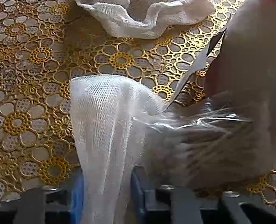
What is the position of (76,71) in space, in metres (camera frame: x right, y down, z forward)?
(-0.048, -0.032, 0.222)

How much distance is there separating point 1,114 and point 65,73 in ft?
0.193

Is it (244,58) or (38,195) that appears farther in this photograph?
(244,58)

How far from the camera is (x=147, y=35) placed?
0.812 feet

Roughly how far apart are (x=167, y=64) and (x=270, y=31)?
0.097 meters

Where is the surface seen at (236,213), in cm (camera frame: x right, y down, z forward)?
(3.0, 3.0, 8.1)

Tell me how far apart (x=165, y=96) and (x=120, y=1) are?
9.7 centimetres

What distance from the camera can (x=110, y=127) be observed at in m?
0.147

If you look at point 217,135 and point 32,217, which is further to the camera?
point 217,135

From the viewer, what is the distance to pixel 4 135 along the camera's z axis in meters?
0.181

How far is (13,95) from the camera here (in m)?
0.200

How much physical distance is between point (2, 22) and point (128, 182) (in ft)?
0.664

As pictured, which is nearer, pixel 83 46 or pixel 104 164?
pixel 104 164

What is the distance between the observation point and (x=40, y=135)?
0.186m

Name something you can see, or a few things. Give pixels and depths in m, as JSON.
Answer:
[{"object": "white plush toy", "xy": [274, 50], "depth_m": 0.162}]

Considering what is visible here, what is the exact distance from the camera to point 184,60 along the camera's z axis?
24.6cm

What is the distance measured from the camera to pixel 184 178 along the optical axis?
0.509 feet

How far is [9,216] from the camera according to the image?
0.267 ft
